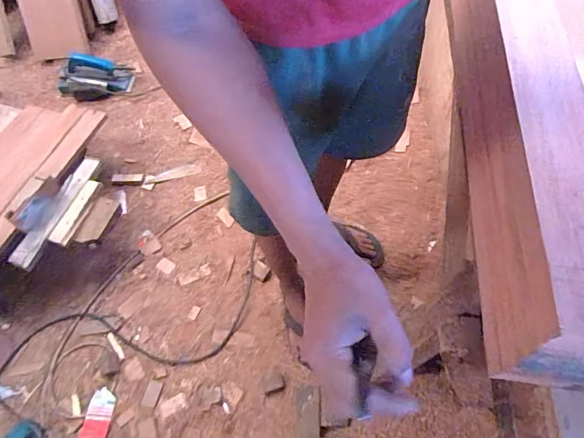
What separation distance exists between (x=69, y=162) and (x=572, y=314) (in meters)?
1.24

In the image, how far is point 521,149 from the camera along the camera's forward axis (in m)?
0.36

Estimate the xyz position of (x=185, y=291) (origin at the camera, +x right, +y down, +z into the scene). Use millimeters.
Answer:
(-302, 198, 1222)

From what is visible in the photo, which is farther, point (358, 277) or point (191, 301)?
point (191, 301)

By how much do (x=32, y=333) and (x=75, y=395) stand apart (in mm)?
227

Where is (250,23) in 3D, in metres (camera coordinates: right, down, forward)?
(-0.043, -0.206, 0.411)

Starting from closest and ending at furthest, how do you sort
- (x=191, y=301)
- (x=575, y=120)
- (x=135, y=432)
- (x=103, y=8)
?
1. (x=575, y=120)
2. (x=135, y=432)
3. (x=191, y=301)
4. (x=103, y=8)

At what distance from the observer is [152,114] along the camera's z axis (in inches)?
62.00

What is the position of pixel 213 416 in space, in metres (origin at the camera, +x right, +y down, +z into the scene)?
(-0.188, 0.467, 1.071)

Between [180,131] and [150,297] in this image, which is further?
[180,131]

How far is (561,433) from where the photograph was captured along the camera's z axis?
0.38 metres

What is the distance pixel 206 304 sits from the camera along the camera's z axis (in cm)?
119.6

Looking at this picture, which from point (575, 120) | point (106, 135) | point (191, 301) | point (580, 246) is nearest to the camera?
point (580, 246)

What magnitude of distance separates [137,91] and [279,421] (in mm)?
1293

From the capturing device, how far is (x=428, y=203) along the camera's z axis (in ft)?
4.29

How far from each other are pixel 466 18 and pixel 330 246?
1.485 ft

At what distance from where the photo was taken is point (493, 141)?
16.62 inches

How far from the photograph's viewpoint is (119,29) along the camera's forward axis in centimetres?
184.2

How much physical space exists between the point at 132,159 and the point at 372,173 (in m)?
0.85

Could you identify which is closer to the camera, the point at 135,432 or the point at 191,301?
the point at 135,432

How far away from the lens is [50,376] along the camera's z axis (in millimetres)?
1156

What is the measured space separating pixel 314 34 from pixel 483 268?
305mm

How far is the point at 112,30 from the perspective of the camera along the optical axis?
1815 mm
